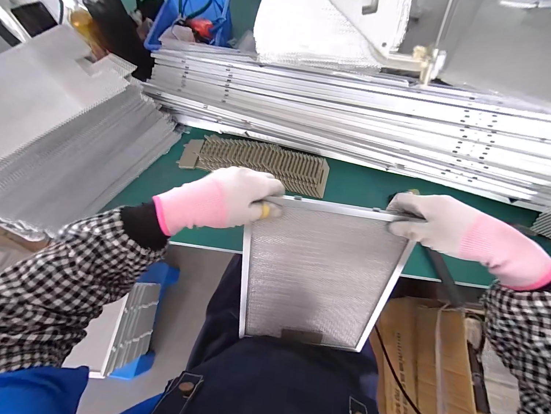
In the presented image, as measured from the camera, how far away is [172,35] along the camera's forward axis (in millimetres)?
655

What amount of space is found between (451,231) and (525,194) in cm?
37.0

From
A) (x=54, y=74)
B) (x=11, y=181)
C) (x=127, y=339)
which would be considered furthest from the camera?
(x=127, y=339)

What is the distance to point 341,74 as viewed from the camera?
1.607 ft

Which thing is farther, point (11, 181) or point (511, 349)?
point (11, 181)

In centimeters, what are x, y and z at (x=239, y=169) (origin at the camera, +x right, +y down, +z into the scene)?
(-4.6, -4.8, 29.8)

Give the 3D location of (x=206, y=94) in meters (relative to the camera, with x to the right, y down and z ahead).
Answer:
(-0.163, -0.265, 0.551)

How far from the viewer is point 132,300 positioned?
2.795 ft

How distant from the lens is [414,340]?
2.114ft

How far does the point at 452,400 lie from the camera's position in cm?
50.1

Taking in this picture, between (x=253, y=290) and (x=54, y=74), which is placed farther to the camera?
(x=54, y=74)

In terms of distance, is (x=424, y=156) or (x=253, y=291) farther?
(x=424, y=156)

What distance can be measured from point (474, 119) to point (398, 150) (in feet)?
0.523

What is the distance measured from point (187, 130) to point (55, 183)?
0.988ft

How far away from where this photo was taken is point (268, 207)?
0.306 metres

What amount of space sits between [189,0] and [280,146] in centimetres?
64.3

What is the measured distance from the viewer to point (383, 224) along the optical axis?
0.337m

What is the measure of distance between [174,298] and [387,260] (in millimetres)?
1175

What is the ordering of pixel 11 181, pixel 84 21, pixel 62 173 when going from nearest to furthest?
1. pixel 11 181
2. pixel 62 173
3. pixel 84 21

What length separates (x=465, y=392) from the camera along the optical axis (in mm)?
489

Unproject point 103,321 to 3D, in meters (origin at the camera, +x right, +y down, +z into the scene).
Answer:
(-0.551, 0.365, 0.746)

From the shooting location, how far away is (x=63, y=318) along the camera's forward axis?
23.2cm

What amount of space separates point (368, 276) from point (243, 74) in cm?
50.6
